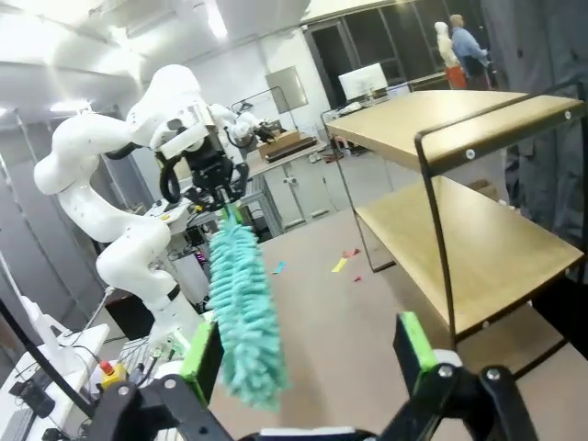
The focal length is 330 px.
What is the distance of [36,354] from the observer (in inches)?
18.09

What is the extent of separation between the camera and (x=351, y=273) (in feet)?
2.466

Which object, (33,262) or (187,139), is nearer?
(187,139)

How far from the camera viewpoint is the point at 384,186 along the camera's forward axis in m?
3.505

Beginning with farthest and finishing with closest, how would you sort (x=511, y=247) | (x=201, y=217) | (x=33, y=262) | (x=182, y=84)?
1. (x=33, y=262)
2. (x=201, y=217)
3. (x=182, y=84)
4. (x=511, y=247)

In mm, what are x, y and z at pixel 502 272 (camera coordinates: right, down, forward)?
(243, 51, 334)

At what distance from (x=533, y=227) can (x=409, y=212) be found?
0.225 m

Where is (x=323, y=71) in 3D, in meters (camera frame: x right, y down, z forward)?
(0.565, -3.109, 5.983)

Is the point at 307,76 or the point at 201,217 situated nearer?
the point at 201,217

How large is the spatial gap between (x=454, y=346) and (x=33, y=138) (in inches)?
184.41

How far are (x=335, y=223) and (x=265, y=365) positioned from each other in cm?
76.4

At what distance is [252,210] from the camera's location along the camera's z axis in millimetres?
2610

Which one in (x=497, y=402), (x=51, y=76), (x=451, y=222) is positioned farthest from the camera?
(x=51, y=76)

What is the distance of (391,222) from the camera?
0.546 m

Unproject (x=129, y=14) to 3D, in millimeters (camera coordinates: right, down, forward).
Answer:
(-1510, -1957, 2285)

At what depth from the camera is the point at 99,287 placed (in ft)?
13.196

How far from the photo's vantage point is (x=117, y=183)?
15.730 ft

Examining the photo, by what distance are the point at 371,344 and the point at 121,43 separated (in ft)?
12.229

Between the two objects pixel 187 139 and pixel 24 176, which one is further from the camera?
pixel 24 176

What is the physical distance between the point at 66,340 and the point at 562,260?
1427mm

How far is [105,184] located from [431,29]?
6718mm

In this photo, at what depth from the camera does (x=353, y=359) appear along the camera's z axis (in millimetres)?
519

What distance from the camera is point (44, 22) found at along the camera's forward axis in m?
1.553
